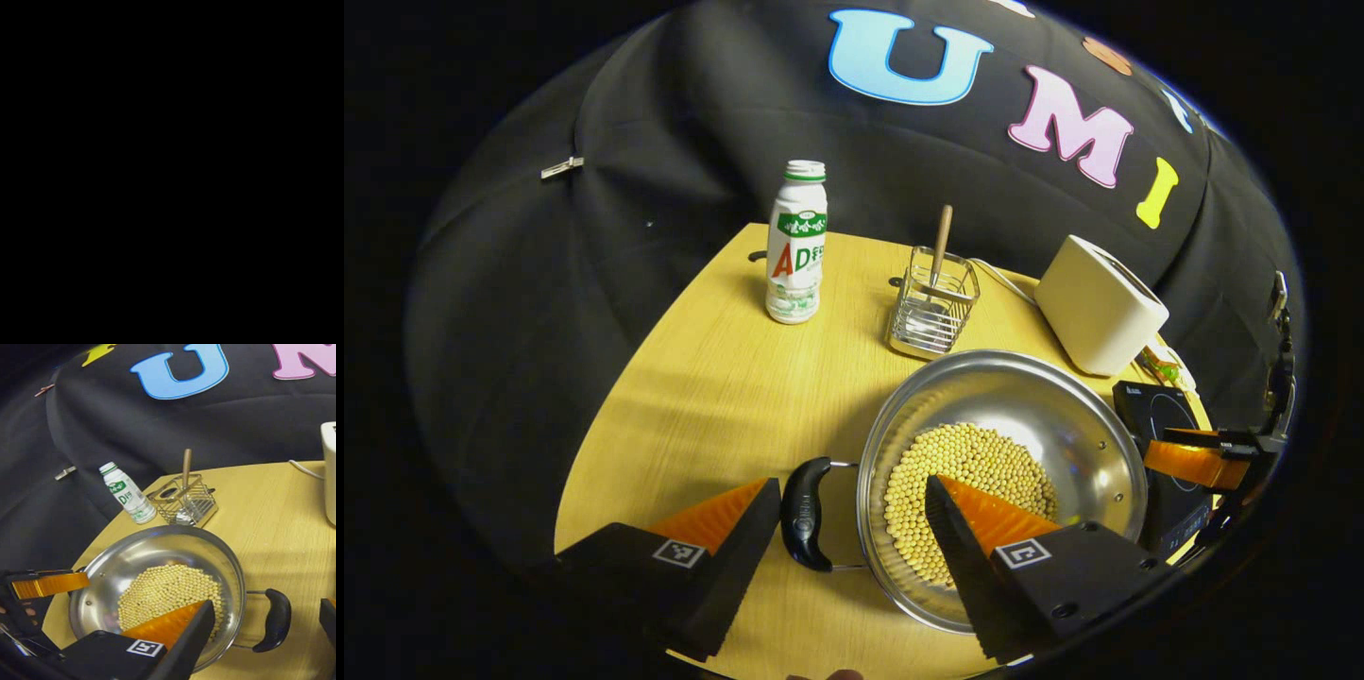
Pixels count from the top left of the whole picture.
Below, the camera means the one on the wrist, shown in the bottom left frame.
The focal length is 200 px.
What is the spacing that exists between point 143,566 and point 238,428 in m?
0.600

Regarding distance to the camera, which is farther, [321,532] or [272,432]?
[272,432]

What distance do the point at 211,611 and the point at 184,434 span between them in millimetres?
779

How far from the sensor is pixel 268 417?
1.776ft

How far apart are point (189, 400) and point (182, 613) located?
0.768 m

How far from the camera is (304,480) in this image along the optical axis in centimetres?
40.8

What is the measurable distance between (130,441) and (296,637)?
1012 mm

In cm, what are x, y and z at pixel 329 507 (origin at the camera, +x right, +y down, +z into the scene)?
(24.6, -1.6, 23.7)

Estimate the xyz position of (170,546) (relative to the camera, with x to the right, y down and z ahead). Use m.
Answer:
(0.003, 0.061, 0.321)

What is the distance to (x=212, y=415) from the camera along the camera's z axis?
2.131 ft

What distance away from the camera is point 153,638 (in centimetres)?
8.8

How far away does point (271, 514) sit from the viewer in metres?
0.365

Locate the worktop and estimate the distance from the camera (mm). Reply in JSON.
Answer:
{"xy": [276, 502], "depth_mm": 389}

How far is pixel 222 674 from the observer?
0.546 feet

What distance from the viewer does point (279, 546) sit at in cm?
29.0

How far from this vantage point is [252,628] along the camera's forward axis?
20.2 cm

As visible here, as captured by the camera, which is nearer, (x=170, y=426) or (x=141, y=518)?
(x=141, y=518)

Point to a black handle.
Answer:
[273,619]

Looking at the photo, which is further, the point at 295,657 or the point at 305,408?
the point at 305,408
